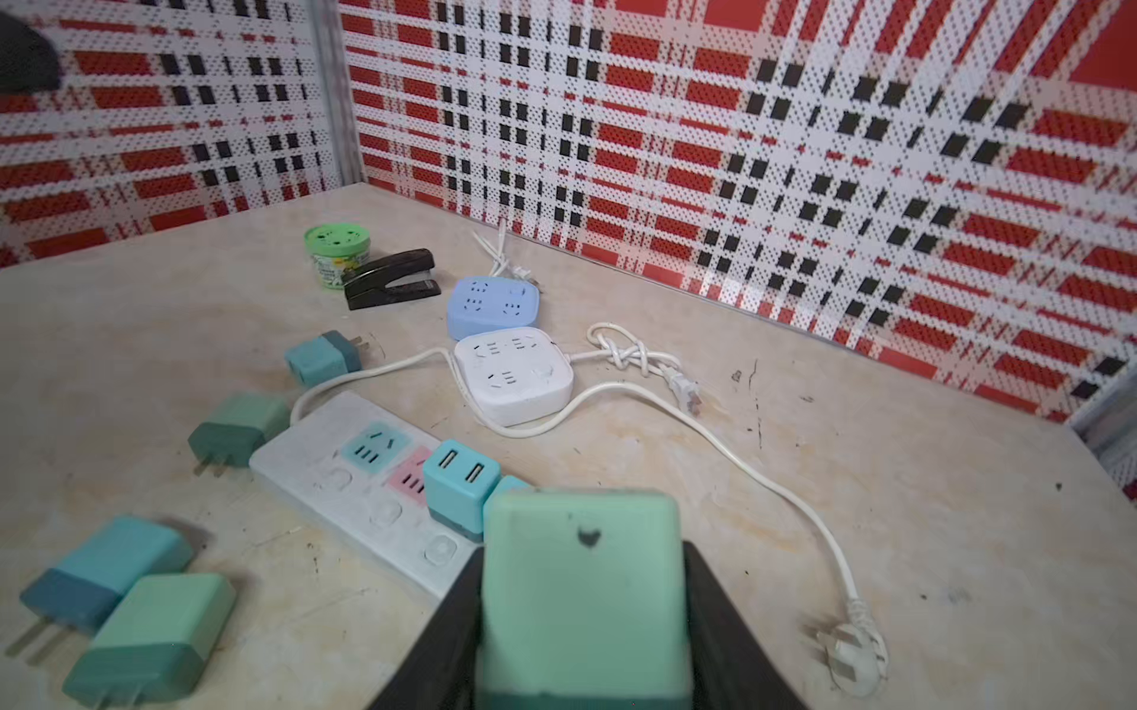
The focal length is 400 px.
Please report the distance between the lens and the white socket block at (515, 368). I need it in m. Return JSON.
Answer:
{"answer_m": 0.362}
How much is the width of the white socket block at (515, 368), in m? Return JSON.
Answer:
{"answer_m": 0.095}
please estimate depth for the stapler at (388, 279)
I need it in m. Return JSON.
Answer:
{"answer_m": 0.452}
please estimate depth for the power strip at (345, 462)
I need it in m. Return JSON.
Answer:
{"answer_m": 0.265}
